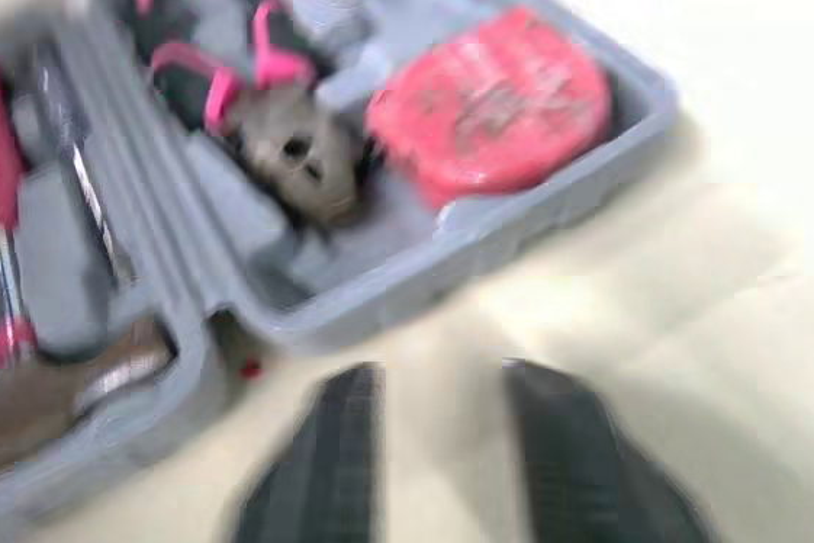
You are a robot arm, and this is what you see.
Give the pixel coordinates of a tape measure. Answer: (488, 105)
